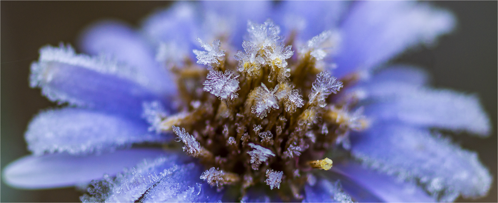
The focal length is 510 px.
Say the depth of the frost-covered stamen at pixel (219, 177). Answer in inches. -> The frost-covered stamen at pixel (219, 177) sits about 1.3 inches away.
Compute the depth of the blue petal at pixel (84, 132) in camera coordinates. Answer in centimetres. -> Looks like 3.4 centimetres.
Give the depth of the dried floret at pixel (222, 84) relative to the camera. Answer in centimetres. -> Its depth is about 3.1 centimetres.
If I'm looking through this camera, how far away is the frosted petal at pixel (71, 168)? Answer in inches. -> I'd say 1.4 inches.
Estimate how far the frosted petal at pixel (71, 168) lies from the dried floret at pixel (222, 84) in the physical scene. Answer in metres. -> It's about 0.013 metres.
